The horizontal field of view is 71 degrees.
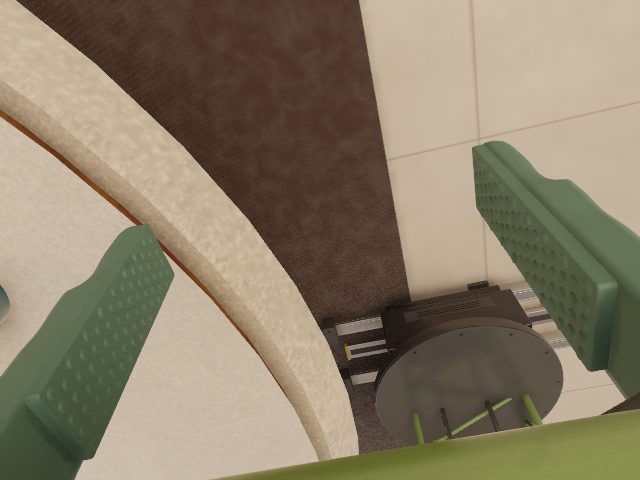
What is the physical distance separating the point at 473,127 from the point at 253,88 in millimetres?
525

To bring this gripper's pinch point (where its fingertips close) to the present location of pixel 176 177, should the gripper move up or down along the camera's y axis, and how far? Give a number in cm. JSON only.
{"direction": "up", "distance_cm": 4.3}

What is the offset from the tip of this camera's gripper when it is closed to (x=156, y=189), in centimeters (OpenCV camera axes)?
(-12.6, -3.2, 20.4)

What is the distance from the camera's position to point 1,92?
0.992ft

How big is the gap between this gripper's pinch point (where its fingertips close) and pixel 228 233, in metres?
0.258

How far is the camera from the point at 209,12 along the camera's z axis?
0.916m

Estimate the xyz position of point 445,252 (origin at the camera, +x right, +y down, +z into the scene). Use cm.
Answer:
(35.2, 3.5, 125.0)

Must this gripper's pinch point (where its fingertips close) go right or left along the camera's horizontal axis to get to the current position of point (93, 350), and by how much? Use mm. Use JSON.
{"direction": "left", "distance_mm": 51}

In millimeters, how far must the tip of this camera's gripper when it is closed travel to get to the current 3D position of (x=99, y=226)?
248

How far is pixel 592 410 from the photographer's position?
5.303ft

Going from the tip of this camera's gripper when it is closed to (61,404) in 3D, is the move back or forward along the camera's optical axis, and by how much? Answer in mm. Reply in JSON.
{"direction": "back", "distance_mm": 54}

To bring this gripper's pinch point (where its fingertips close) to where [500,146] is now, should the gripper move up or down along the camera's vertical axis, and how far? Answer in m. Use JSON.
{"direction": "up", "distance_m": 0.019}

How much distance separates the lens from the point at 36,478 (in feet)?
0.285

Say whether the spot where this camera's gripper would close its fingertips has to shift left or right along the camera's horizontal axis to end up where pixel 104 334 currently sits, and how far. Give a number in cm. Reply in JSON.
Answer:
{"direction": "left", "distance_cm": 5.1}

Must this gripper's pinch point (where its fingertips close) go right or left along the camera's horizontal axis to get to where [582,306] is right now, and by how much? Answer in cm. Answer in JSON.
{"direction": "right", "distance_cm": 5.0}

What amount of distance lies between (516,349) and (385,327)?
0.327 metres

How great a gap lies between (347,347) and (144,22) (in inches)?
40.36

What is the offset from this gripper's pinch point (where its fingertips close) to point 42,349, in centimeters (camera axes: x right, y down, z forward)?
(-5.9, 3.2, -4.8)

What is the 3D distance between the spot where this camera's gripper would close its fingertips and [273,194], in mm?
1000

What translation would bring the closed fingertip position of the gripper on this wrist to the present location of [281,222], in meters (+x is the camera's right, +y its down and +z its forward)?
(-0.099, -0.038, 1.030)
